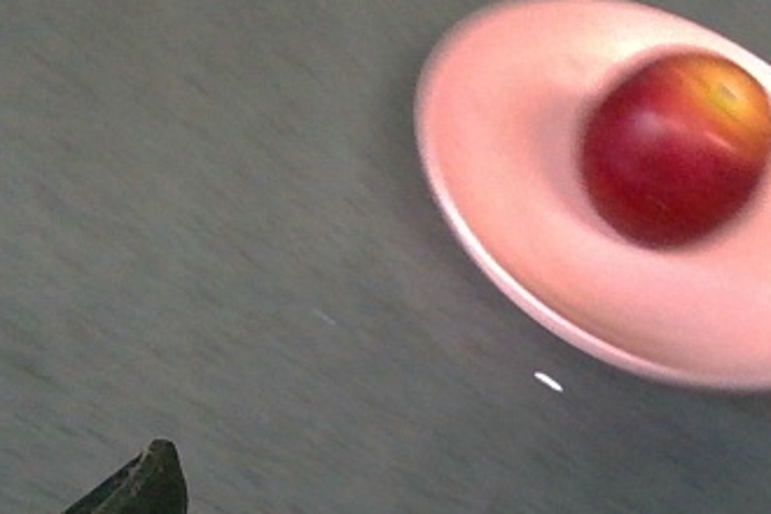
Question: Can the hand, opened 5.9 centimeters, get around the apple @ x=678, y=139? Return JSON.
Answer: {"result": false}

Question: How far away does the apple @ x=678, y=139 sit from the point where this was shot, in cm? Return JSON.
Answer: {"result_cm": 35.6}

